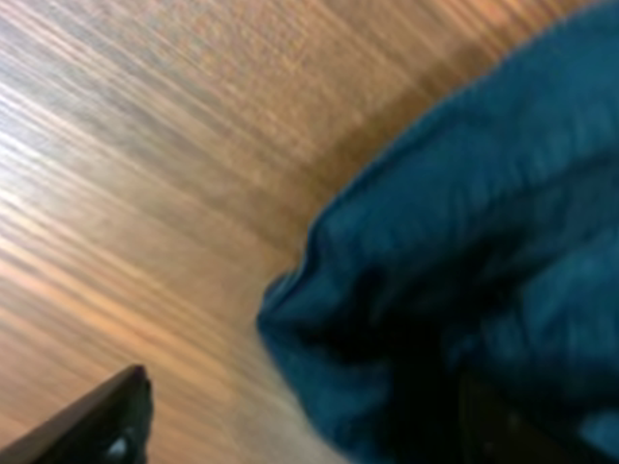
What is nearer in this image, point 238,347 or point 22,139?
point 22,139

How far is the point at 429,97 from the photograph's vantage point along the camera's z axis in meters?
0.12

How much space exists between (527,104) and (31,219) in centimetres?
15.1

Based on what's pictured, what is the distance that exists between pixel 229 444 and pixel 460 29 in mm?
173

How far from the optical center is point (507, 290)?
144 millimetres

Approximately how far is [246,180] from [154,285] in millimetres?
49

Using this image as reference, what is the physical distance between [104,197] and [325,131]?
7.0 cm

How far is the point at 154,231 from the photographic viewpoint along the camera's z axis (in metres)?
0.14

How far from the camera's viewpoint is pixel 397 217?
0.439 feet

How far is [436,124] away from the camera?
12.5cm

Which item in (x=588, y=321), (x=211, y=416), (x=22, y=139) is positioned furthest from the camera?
(x=211, y=416)

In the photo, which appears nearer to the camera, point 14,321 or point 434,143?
point 434,143

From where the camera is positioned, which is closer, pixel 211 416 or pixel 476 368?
pixel 476 368

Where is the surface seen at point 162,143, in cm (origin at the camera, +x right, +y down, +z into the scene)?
(-4.3, -2.6, 12.7)

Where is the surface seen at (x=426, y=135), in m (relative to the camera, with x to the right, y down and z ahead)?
(0.034, -0.028, 0.126)

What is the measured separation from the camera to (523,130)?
0.12 metres

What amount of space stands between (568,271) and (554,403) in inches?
2.04

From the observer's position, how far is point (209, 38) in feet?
0.38

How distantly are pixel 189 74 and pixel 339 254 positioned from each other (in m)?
0.07

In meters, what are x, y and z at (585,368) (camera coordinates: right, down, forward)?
(0.098, 0.048, 0.154)

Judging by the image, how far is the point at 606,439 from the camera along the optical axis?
0.526 ft

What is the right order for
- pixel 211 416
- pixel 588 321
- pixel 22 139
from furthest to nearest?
pixel 211 416
pixel 588 321
pixel 22 139

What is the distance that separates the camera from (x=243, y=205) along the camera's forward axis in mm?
136
